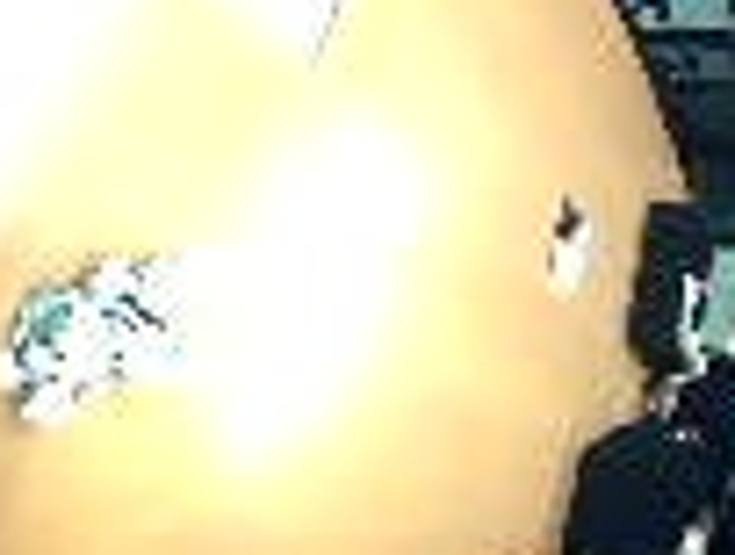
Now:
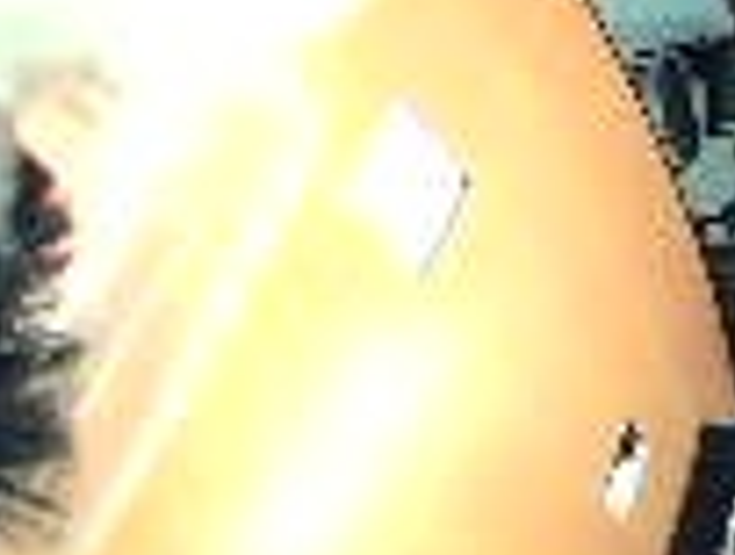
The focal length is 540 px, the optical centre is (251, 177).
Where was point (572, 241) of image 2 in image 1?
[481, 20]
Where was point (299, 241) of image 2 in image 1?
[169, 38]
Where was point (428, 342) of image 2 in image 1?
[330, 127]
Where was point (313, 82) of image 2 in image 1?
out of view
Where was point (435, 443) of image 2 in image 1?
[354, 227]
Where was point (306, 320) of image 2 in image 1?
[190, 116]
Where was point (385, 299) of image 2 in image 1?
[275, 87]
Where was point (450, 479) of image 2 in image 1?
[376, 262]
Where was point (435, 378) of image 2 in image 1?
[343, 162]
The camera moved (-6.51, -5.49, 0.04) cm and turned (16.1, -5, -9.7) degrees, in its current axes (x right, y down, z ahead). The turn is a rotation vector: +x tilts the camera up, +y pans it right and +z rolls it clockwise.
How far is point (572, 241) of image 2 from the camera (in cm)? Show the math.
In image 1: (481, 20)
Lens distortion: too large to triangulate
Estimated depth ≈ 77.4 cm
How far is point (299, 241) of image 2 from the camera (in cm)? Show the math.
In image 1: (169, 38)
Lens distortion: small
Without the rotation = (169, 38) rotated by (-16.1, 5, 9.7) degrees = (230, 185)
Disparity in x = 230 − 299 = -69 px
Pixels from centre = 230 − 251 = -21 px
Depth = (focal length × move right − pixels from centre × move ahead) ÷ disparity = (540 × (-6.51) − (-21) × 0.04) ÷ (-69) = (-3515.4 − (-0.84)) ÷ (-69) = -3514.56 ÷ (-69) = 50.9 cm
